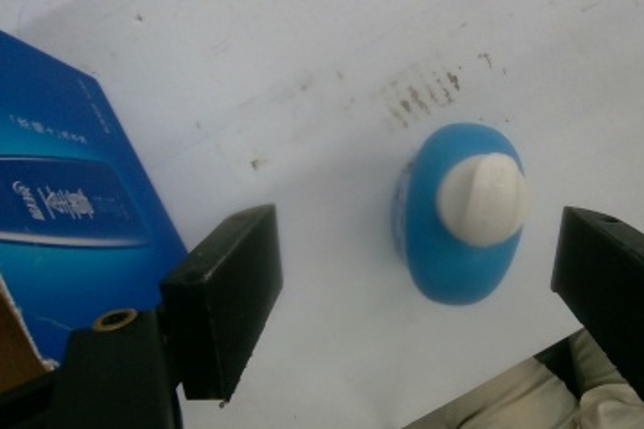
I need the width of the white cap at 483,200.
The white cap at 483,200 measures 30mm across.

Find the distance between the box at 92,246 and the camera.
From the lens, the box at 92,246 is about 221mm away.

